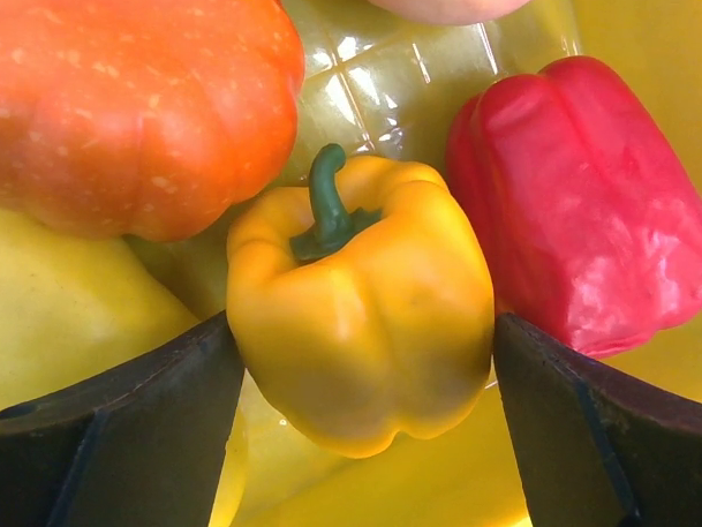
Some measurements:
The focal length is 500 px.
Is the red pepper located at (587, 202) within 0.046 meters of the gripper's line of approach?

No

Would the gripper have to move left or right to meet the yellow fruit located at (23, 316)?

Left for the yellow fruit located at (23, 316).

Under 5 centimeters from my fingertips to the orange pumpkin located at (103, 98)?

No

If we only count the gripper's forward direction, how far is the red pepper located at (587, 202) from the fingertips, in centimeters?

The red pepper located at (587, 202) is 1.3 centimeters ahead.

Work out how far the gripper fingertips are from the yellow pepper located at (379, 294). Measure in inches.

Close to 1.5 inches.

